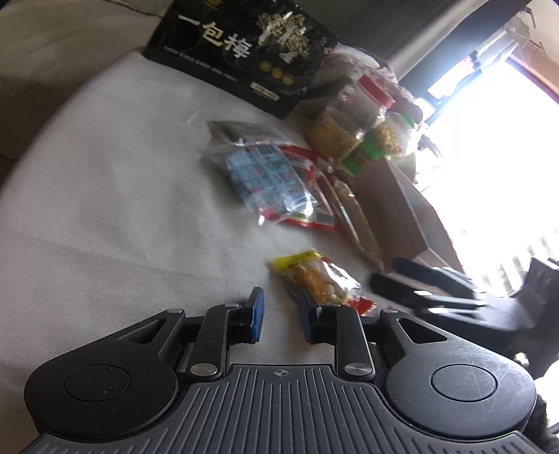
**Question:** Along the viewing direction, how far away is the spot at [350, 262] in millimeters? Tell me briefly.
**Answer:** It's roughly 279 millimeters from the lens.

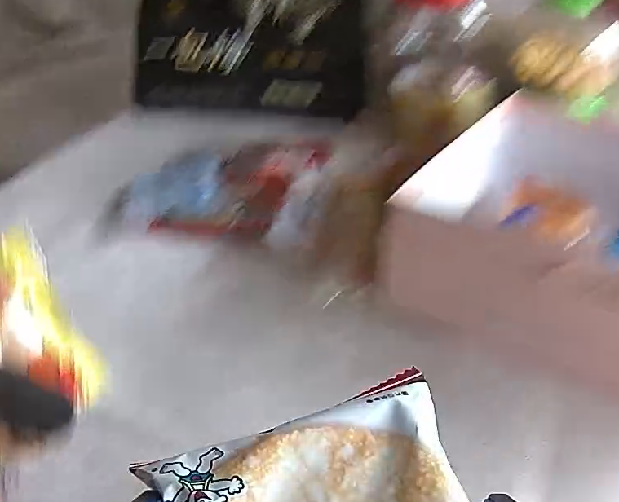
**Question:** Along the viewing direction, how far away is the spot at [155, 223] in millimeters? Tell me briefly.
**Answer:** It's roughly 399 millimeters from the lens.

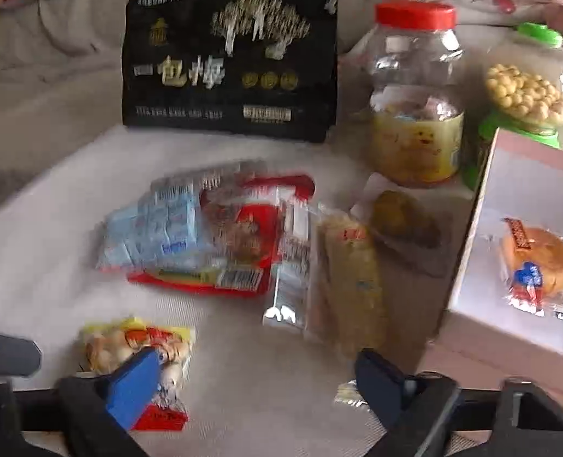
**Question:** Along the viewing direction, how far away is the spot at [242, 68] in millimeters? Tell me briefly.
**Answer:** It's roughly 380 millimeters from the lens.

